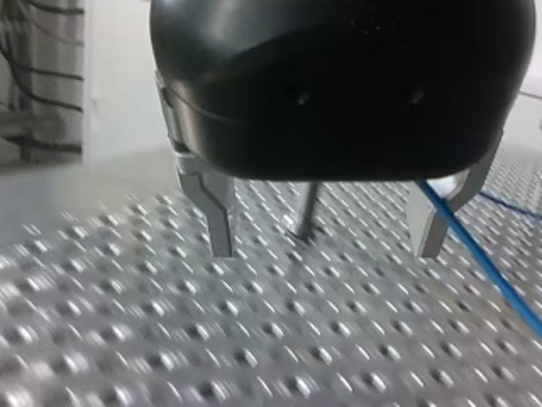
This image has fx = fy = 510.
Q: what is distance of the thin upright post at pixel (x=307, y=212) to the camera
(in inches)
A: 10.6 in.
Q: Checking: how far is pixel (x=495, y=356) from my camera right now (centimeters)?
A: 20.3 cm.
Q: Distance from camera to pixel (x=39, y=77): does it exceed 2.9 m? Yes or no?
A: No.
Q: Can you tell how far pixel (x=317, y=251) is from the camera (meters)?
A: 0.260 m.
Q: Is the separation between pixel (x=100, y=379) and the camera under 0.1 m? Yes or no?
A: No.
